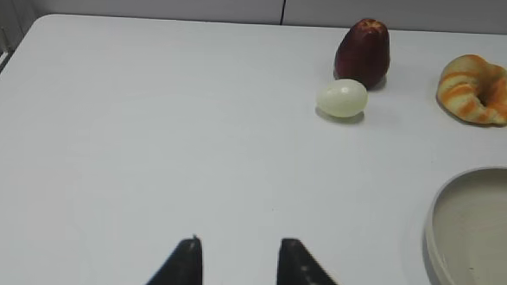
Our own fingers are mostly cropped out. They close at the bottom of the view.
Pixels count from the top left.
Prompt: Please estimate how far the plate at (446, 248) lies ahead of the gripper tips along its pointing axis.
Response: ~21.8 centimeters

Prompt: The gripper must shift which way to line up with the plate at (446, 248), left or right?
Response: right

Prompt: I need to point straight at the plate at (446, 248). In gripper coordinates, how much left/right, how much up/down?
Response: right: 18.2 centimeters / down: 13.0 centimeters

